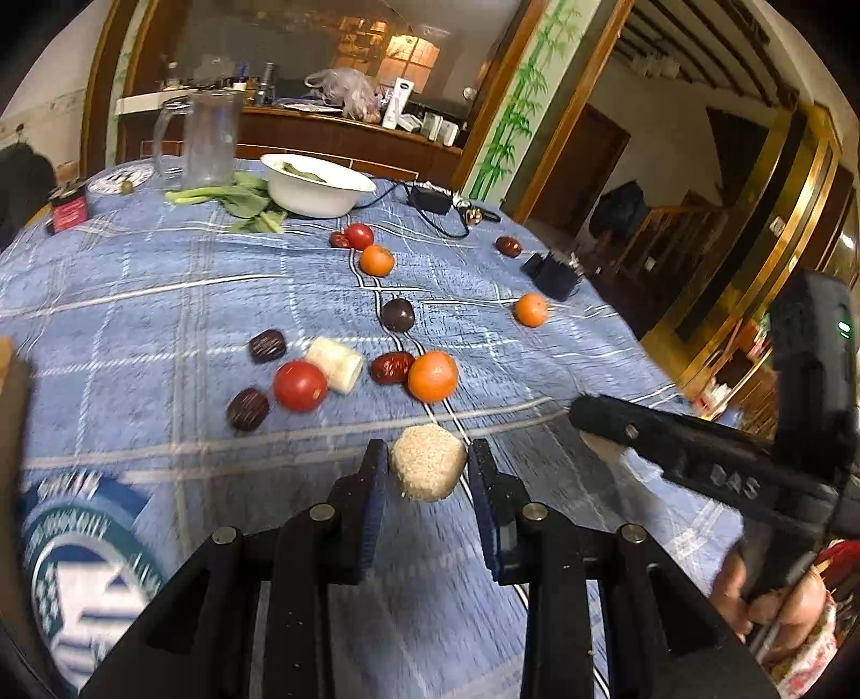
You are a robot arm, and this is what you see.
Input: Which side of the frame, left or right, is free of the small red tomato located at (x=300, y=386)?
Output: right
Input: If something struck the small red tomato located at (x=300, y=386) on its right as seen in the photo, would the small red tomato located at (x=300, y=386) move toward the middle or the edge of the frame?
Output: the edge
Input: If the camera may only move in a straight line, which of the small red tomato located at (x=300, y=386) or the pale fuzzy fruit located at (x=428, y=459) is the shorter trip to bump?
Output: the pale fuzzy fruit
Input: Suppose you list the objects from nearest to farthest relative to the camera. Is the small red tomato located at (x=300, y=386) listed earlier than the pale fuzzy fruit located at (x=428, y=459)?
Output: no
